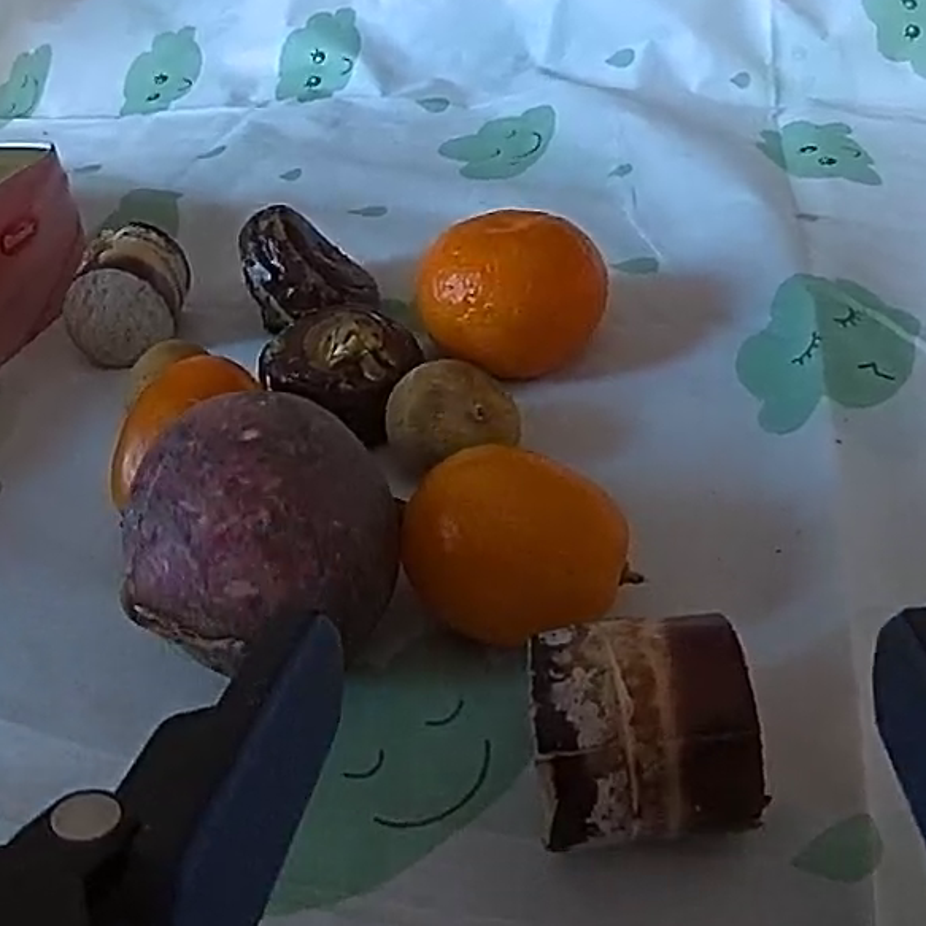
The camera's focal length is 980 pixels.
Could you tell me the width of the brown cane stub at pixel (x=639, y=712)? It measures about 3 centimetres.
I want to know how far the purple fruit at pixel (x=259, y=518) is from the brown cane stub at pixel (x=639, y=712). About 6 centimetres.
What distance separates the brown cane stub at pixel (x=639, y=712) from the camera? Its depth is about 12 centimetres.
